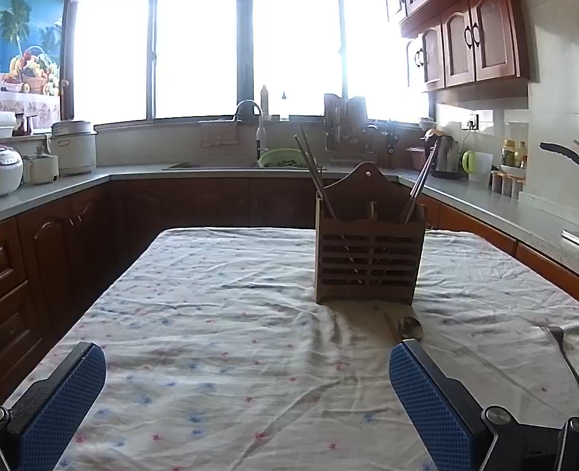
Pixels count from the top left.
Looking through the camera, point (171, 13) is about 6.6 ft away.
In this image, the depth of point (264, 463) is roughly 0.7 ft.
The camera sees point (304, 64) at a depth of 7.1 ft.
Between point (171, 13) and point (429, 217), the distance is 7.1 ft.
